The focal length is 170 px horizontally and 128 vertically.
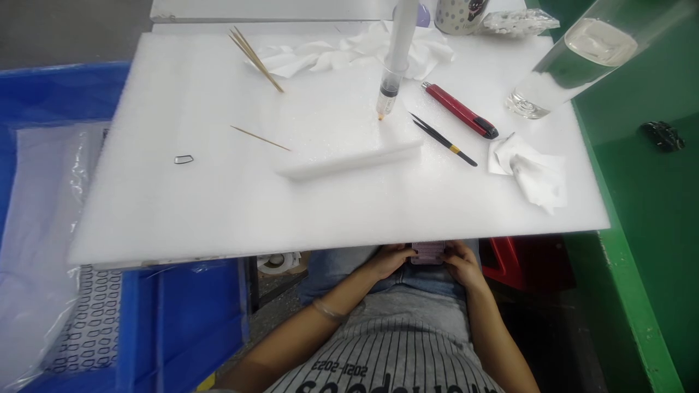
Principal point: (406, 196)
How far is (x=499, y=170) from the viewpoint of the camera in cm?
21.5

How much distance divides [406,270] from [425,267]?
1.61 inches

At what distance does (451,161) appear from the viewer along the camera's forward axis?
21.6 cm

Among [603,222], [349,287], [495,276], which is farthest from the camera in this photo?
[495,276]

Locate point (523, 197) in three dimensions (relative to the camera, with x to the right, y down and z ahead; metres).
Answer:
(0.143, 0.002, 0.212)

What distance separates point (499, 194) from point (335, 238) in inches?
7.96

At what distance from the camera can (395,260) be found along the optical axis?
296mm

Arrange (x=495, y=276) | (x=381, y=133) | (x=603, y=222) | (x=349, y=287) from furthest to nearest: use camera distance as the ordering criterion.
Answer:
(x=495, y=276) → (x=349, y=287) → (x=603, y=222) → (x=381, y=133)

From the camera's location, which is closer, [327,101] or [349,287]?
[327,101]

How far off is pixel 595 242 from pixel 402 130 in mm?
341

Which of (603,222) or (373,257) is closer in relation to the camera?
(603,222)

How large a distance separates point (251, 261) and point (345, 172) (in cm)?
46.2

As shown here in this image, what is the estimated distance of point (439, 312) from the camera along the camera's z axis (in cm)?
28.6

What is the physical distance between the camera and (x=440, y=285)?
0.326m

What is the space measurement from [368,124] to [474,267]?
1.095ft

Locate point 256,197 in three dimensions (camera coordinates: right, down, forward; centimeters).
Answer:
(-16.5, 0.2, 19.2)

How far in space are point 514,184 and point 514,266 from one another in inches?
18.66

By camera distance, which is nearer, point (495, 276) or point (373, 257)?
point (373, 257)

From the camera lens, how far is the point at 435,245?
34.8cm

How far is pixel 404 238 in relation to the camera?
19.4 cm

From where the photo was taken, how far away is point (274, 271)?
68.9 centimetres

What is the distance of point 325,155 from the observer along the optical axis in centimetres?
16.7

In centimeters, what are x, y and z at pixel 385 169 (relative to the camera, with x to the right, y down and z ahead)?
(-2.5, -4.3, 20.9)
